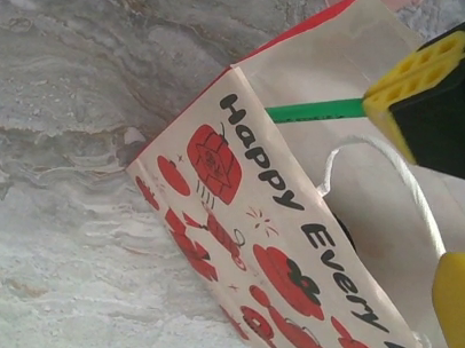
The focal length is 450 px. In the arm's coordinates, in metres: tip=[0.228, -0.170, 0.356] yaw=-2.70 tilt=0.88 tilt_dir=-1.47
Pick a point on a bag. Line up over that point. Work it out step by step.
Bag: pixel (229, 178)
Going straight down, the gripper lands at: (58, 284)
Gap right in the image ~ 0.072 m
Gap up in the image ~ 0.058 m
Image right, in the arm's axes = (cos(yaw), sin(yaw)) = (cos(-2.70), sin(-2.70)) = (-0.904, -0.427)
Image up, in the arm's axes = (-sin(yaw), cos(yaw)) = (0.427, -0.904)
Move = gap right * image right + gap up * image up = 0.072 * (-0.904, -0.427) + 0.058 * (0.427, -0.904) = (-0.040, -0.083) m
New position = tip + move = (0.228, -0.170) + (-0.040, -0.083) = (0.188, -0.253) m
Length of the move = sqrt((-0.040)**2 + (-0.083)**2) = 0.092 m
Already lined up (within 0.02 m)? 0.092 >= 0.02, so no
